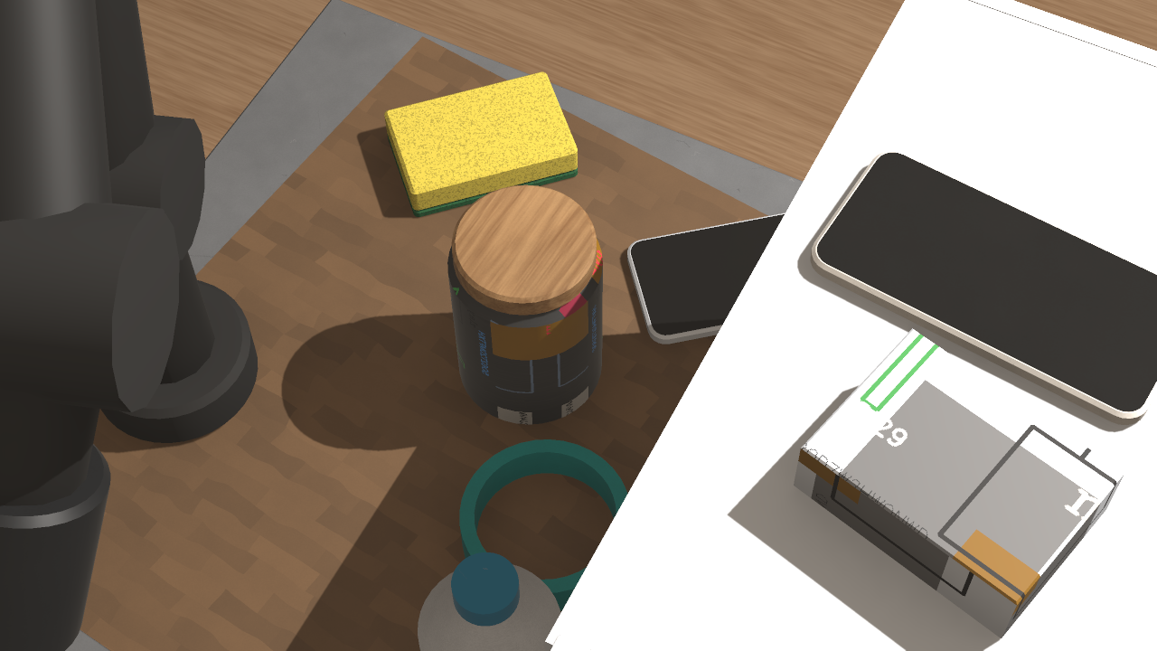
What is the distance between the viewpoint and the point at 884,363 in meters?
0.689

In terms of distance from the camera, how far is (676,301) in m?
1.076

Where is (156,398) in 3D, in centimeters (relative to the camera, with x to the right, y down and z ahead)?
(-23.2, 4.0, 101.1)

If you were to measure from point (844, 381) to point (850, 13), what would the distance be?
5.381ft

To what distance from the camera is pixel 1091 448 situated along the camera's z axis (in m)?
0.703

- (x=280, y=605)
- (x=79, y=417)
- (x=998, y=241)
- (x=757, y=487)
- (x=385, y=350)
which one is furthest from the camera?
(x=385, y=350)

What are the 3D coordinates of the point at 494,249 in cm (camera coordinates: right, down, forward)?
(-4.3, -4.0, 95.3)

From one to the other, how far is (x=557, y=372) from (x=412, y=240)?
16.6 cm

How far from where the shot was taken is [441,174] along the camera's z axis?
1.105m

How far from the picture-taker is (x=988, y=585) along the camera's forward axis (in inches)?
25.22

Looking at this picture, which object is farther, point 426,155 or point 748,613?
point 426,155

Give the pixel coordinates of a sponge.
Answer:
[481,143]

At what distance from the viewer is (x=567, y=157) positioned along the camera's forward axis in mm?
1117

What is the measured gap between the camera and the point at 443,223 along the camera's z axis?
1118 mm

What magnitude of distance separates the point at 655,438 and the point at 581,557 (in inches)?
3.32

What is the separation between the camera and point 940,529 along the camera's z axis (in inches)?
25.64

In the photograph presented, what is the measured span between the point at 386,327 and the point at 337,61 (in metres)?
0.209

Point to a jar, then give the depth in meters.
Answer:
(527, 304), 0.938 meters

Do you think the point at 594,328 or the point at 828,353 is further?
the point at 594,328
